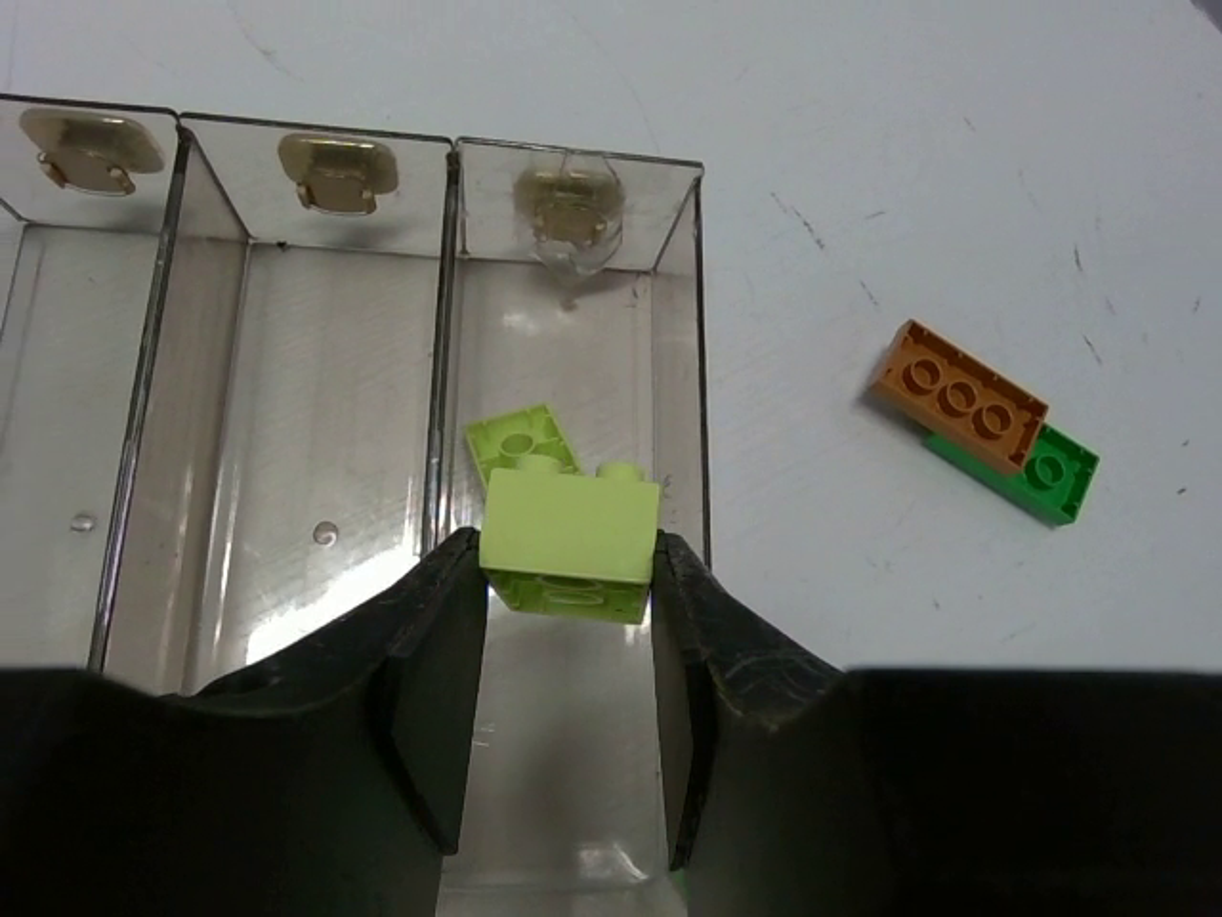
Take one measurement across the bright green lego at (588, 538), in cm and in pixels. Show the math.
True size ~ 3.1 cm
Endpoints: (483, 525), (654, 547)
Size in the image = sqrt((654 - 483)**2 + (547 - 525)**2) = 172 px
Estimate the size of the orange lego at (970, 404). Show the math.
True size ~ 6.5 cm
Endpoints: (888, 353), (1032, 444)
Size in the image = sqrt((1032 - 888)**2 + (444 - 353)**2) = 170 px
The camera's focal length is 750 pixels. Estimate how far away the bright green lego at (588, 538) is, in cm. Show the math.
Distance from the camera = focal length * true size / size in the image = 750 * 3.1 / 172 = 13.5 cm
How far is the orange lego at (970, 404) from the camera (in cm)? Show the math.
Distance from the camera = focal length * true size / size in the image = 750 * 6.5 / 170 = 28.7 cm
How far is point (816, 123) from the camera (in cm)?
33.4
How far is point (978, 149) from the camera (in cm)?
34.4
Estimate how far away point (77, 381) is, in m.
0.258
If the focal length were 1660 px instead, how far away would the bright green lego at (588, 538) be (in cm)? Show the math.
Distance from the camera = focal length * true size / size in the image = 1660 * 3.1 / 172 = 29.9 cm
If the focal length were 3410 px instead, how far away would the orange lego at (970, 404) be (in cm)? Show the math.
Distance from the camera = focal length * true size / size in the image = 3410 * 6.5 / 170 = 130.4 cm
